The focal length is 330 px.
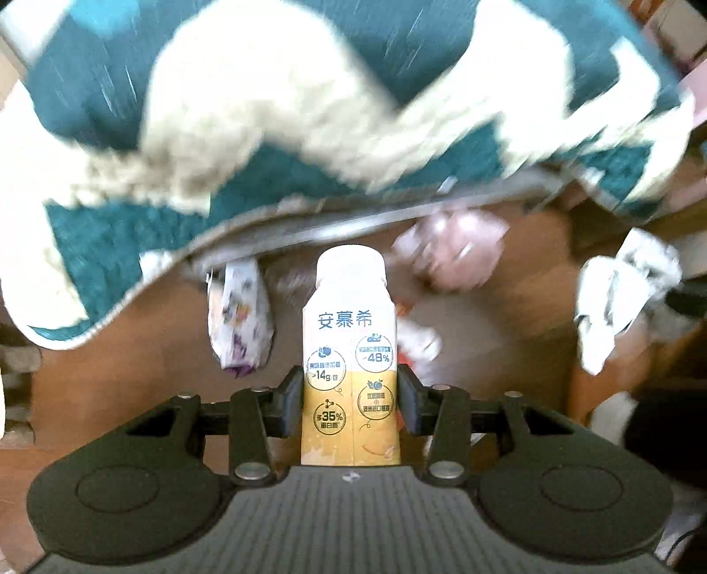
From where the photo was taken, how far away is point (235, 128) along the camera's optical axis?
0.454 ft

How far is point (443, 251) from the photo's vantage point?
1.458ft

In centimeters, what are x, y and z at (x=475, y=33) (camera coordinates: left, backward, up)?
(-6.4, -11.9, 13.3)

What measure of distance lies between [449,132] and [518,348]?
414 mm

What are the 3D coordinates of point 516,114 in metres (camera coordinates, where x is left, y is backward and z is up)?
(-0.113, -0.179, 0.123)

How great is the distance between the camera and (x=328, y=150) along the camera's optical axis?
0.179m

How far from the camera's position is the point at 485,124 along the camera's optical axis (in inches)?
7.35

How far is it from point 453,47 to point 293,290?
0.389 meters

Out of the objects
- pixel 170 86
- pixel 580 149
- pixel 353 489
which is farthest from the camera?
pixel 580 149

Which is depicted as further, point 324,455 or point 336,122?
point 336,122

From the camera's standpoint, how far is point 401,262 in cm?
49.4

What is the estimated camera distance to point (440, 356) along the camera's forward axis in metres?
0.475

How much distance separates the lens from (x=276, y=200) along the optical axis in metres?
0.239

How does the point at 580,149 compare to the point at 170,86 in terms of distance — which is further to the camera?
the point at 580,149

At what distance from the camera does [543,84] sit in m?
0.150

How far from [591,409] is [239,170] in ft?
1.970

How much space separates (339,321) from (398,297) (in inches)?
13.84

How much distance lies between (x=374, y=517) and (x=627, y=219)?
1.961ft

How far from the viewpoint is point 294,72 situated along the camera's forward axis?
11.8cm

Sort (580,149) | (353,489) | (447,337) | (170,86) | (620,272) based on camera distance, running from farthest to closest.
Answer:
(447,337), (580,149), (620,272), (170,86), (353,489)

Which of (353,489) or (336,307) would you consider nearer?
(353,489)

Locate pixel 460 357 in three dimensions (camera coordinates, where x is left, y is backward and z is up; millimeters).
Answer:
(-168, -478, -96)

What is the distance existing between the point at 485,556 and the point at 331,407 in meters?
0.097
